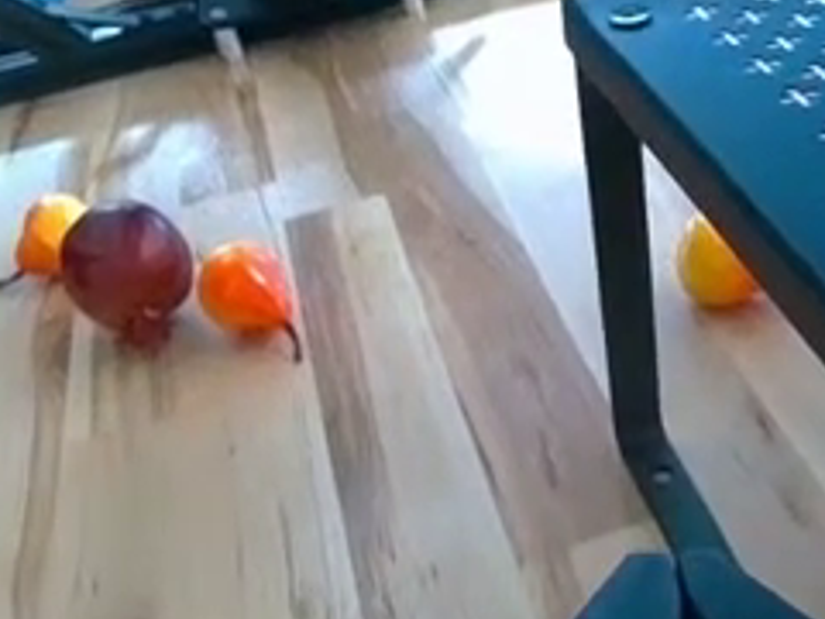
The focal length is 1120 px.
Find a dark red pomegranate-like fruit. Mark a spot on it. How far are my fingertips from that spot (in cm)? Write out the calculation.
Where the fingertips would meet: pixel (688, 593), depth ~ 10.9 cm
Dark red pomegranate-like fruit: pixel (128, 259), depth ~ 40.0 cm
Ahead = object depth - fingertip depth = 40.0 - 10.9 = 29.1 cm
Right of the fingertips ~ -17.2 cm
Down from the fingertips ~ -7.0 cm
Total distance = sqrt(ahead**2 + right**2 + down**2) = sqrt(29.1**2 + (-17.2)**2 + (-7.0)**2) = 34.5 cm
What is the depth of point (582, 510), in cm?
32.1
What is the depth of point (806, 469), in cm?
32.2
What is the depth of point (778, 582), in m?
0.29
